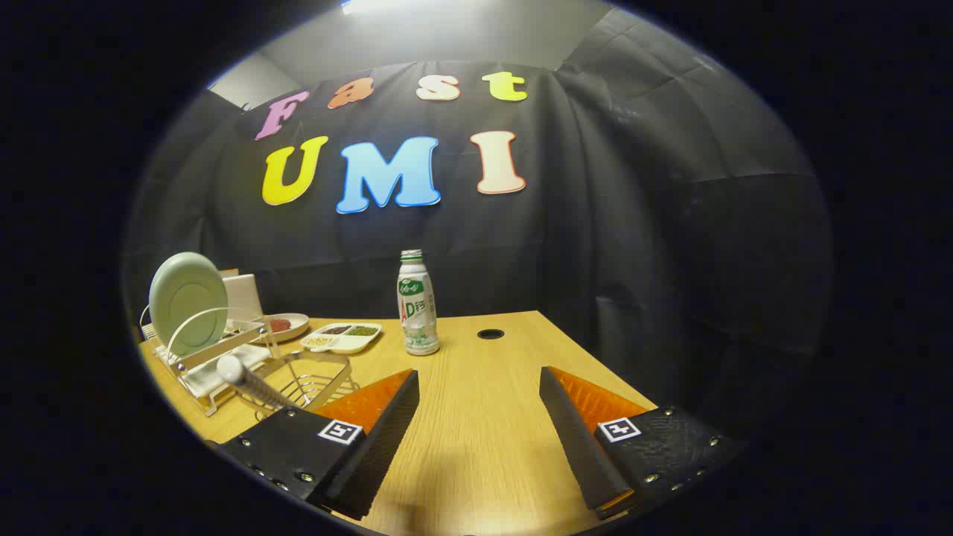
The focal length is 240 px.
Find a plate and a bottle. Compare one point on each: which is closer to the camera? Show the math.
Plate: at (289, 315), depth ≈ 50.8 cm
Bottle: at (415, 289), depth ≈ 36.9 cm
Comparison: 36.9 < 50.8
Closer to the camera: bottle
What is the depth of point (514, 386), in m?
0.278
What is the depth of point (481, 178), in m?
0.752
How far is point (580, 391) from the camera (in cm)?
11.0
